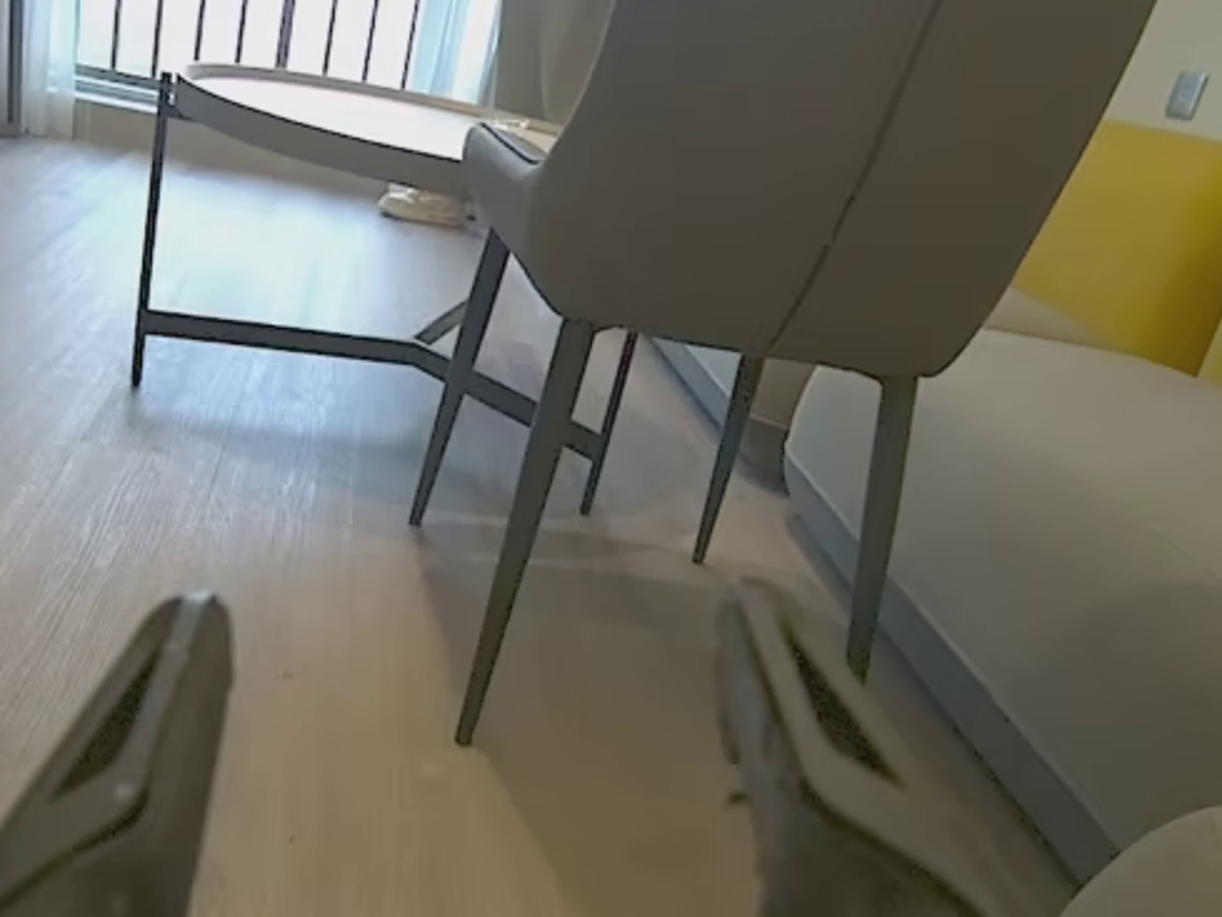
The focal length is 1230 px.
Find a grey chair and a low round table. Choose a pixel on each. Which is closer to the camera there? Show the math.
Grey chair: pixel (840, 31), depth ≈ 89.9 cm
Low round table: pixel (313, 118), depth ≈ 155.5 cm
Comparison: 89.9 < 155.5
Closer to the camera: grey chair
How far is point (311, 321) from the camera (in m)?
2.332
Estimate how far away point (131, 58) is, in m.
3.807
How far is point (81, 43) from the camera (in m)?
3.726
